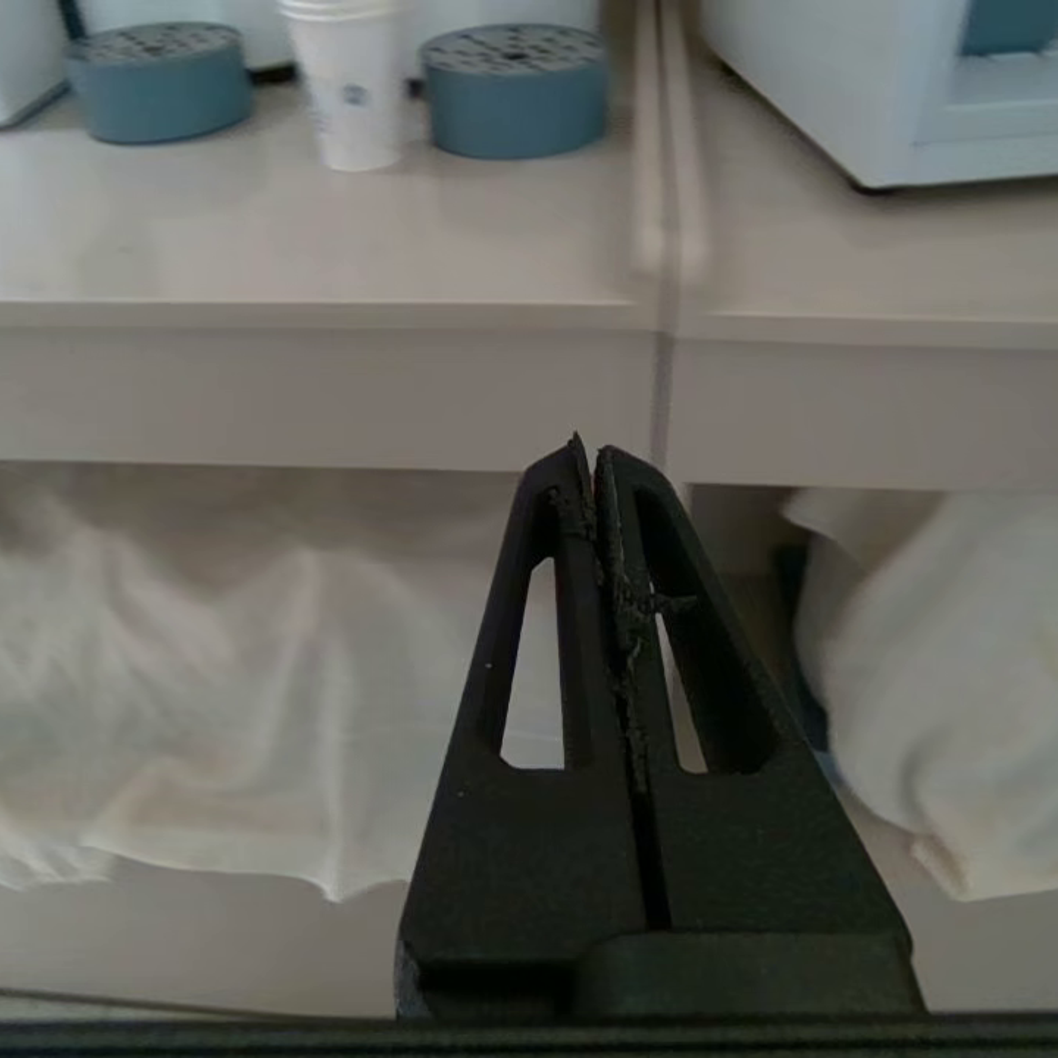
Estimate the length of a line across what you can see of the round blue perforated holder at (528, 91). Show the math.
True size ≈ 11.1 cm
Edges: (426, 91), (609, 91)
Apparent size = 609 - 426 = 183 px
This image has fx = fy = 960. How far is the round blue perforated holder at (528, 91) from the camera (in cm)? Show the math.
Depth = focal length × true size / apparent size = 960 × 11.1 / 183 = 58.2 cm
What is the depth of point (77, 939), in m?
0.953
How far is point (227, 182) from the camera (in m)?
0.576
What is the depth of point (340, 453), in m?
0.516
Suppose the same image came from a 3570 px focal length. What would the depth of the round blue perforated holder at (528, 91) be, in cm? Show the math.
Depth = focal length × true size / apparent size = 3570 × 11.1 / 183 = 216.5 cm
